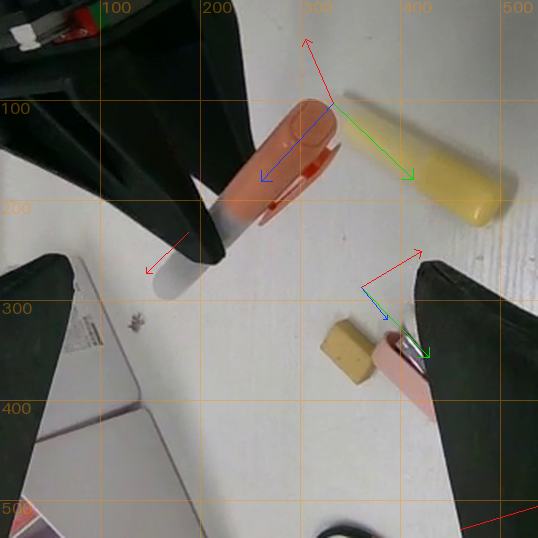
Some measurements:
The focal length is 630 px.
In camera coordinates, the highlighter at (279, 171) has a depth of 17.8 cm.
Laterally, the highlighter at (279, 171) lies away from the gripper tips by 1.0 cm to the right.
